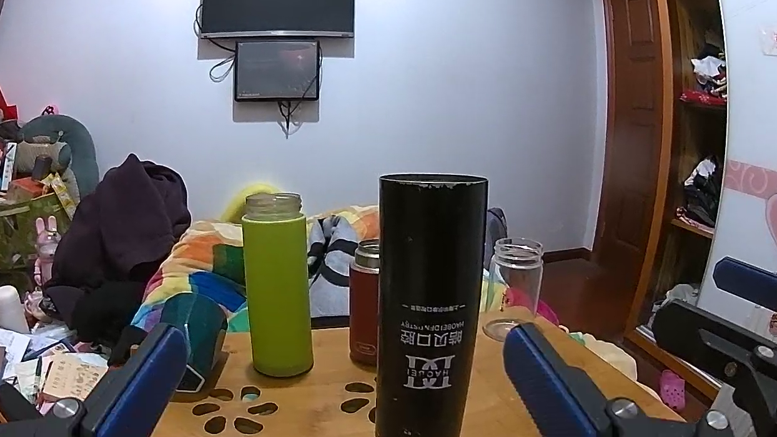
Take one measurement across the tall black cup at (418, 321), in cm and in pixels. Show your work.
Physical size ≈ 5.8 cm
Opposite edges: (378, 321), (478, 323)
Apparent size = sqrt((478 - 378)^2 + (323 - 321)^2) = 100 px
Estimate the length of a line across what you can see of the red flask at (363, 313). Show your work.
Physical size ≈ 13.4 cm
Opposite edges: (363, 366), (365, 239)
Apparent size = sqrt((365 - 363)^2 + (366 - 239)^2) = 127 px
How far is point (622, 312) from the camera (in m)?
1.631
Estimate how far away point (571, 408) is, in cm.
6.7
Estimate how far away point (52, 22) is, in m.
1.385
